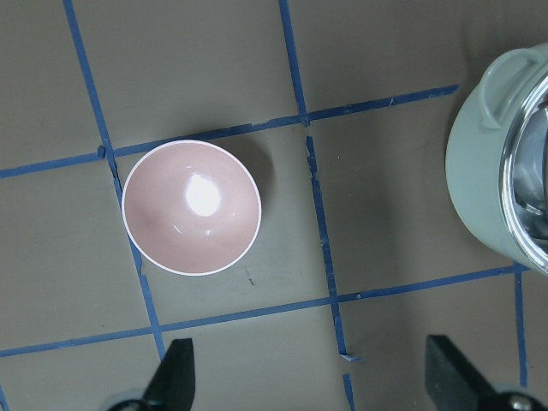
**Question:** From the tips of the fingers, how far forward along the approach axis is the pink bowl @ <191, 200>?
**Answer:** roughly 327 mm

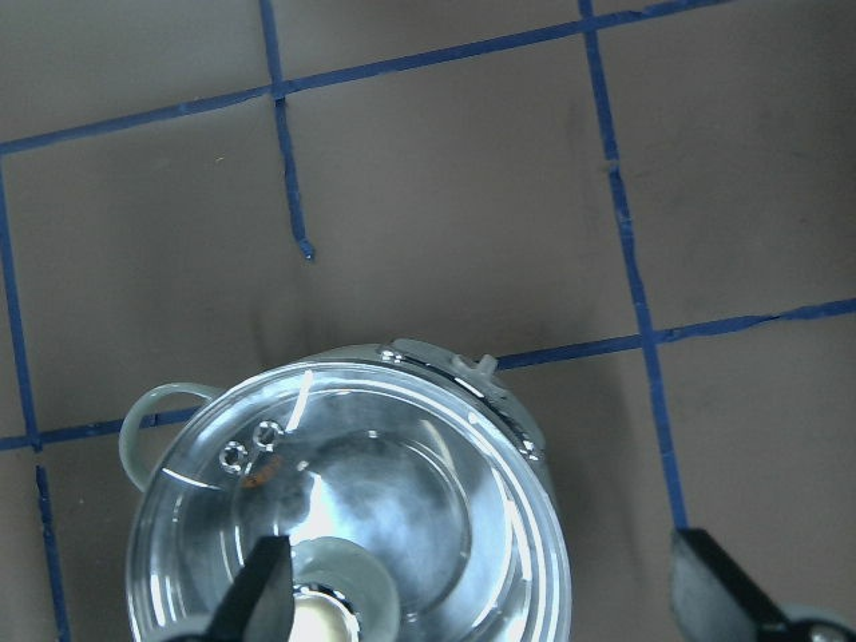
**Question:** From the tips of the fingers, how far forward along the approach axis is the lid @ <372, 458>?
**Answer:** roughly 263 mm

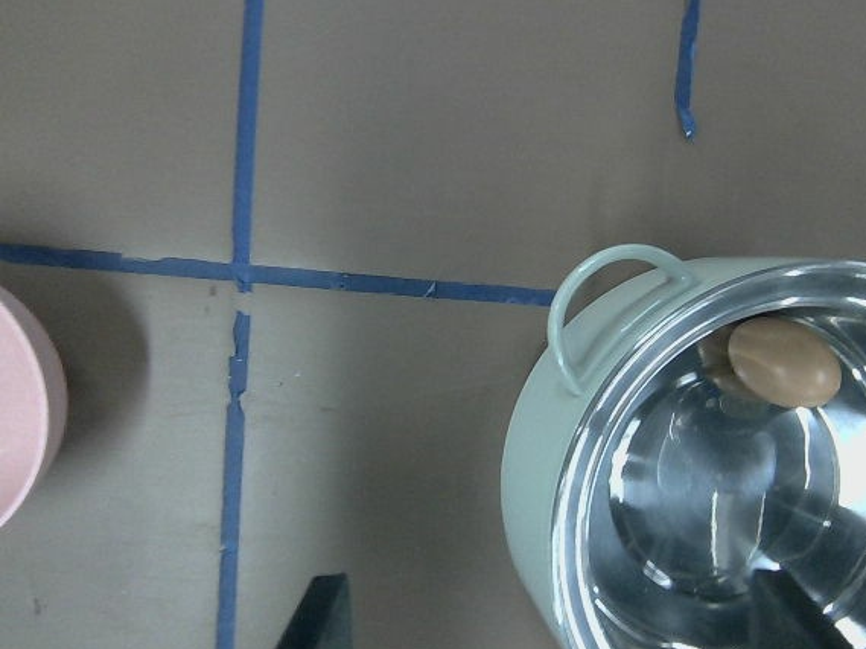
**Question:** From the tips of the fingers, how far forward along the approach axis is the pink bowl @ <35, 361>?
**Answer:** roughly 174 mm

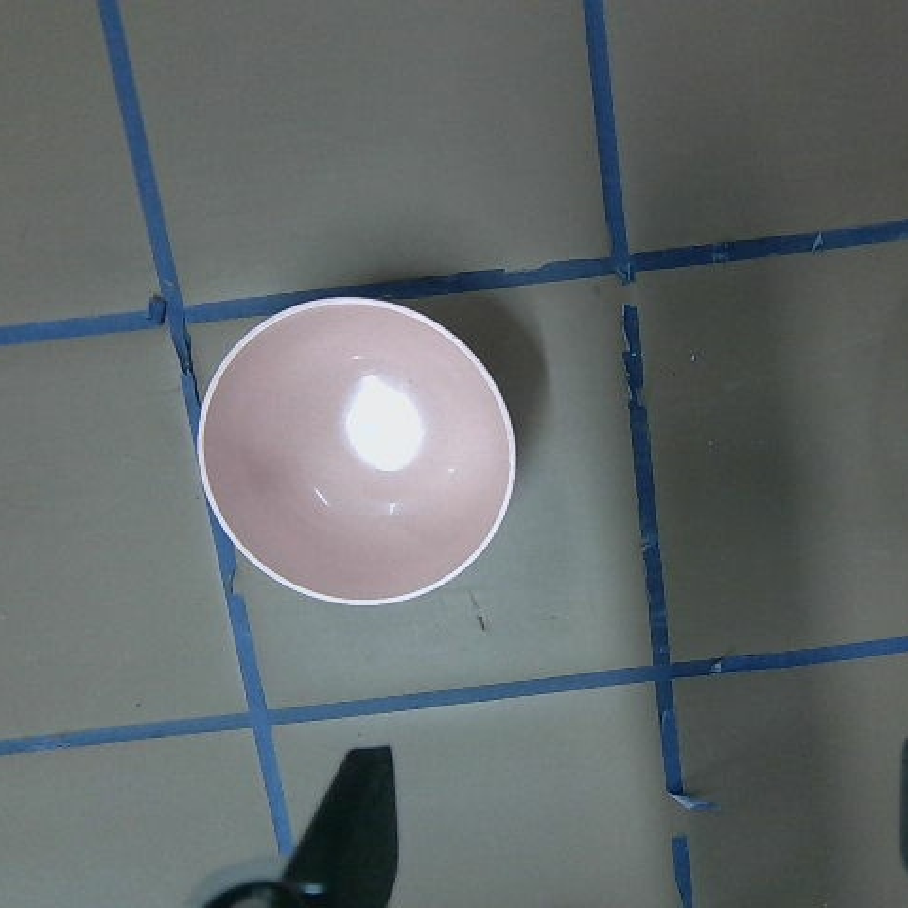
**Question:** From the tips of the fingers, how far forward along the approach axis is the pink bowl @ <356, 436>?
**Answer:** roughly 317 mm

